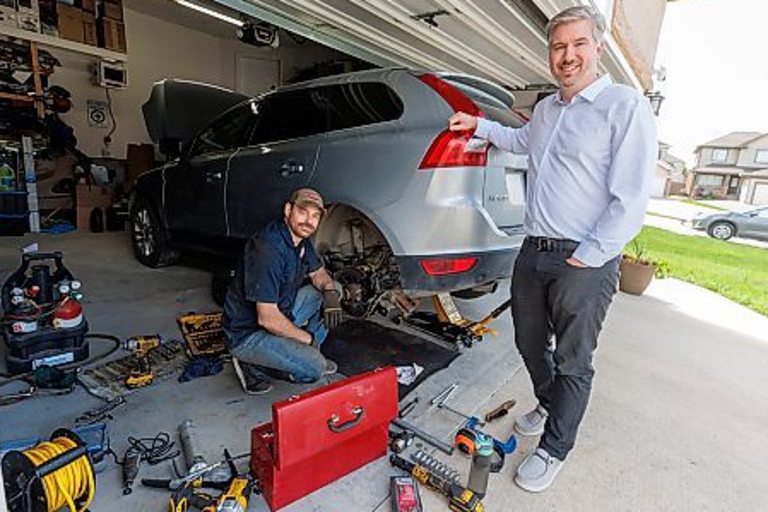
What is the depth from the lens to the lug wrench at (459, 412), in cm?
206.8
